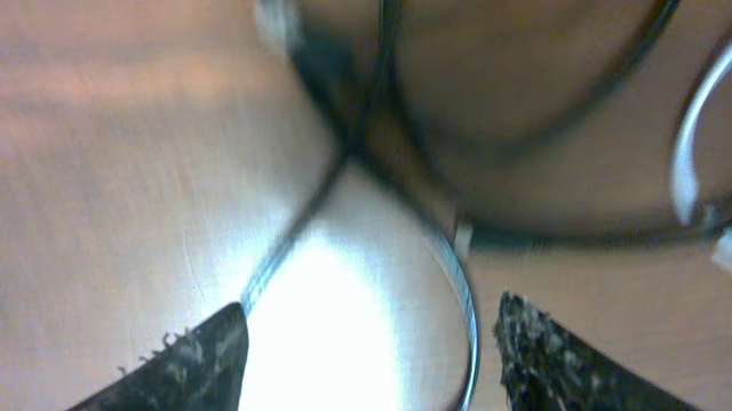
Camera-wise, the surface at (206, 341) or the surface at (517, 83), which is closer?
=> surface at (206, 341)
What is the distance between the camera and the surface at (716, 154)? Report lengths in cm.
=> 13.1
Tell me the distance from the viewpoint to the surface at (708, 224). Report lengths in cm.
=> 13.6
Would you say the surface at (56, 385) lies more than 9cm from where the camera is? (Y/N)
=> Y.
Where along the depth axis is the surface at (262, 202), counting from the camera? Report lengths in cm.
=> 14.2
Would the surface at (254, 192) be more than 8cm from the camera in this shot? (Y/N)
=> Y.
